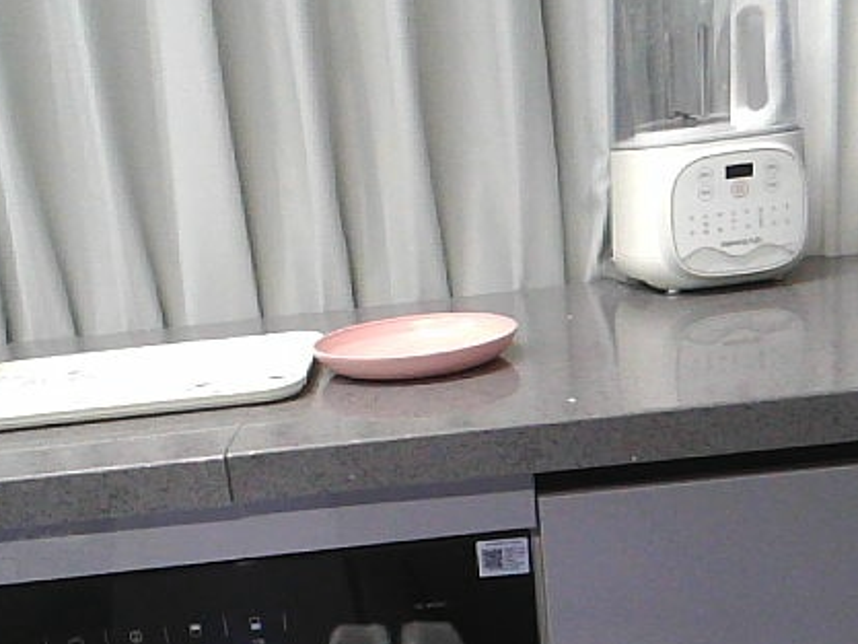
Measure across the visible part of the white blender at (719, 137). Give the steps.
True size ~ 22.2 cm
Edge pixels: (614, 137), (801, 137)
Size in pixels = 801 - 614 = 187 px
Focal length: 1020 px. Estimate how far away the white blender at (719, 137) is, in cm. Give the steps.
Depth = focal length * true size / size in pixels = 1020 * 22.2 / 187 = 121.1 cm
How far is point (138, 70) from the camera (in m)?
1.297
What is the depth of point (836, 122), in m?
1.285
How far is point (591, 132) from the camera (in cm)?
131.0
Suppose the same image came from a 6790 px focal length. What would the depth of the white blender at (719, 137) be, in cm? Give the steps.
Depth = focal length * true size / size in pixels = 6790 * 22.2 / 187 = 806.1 cm
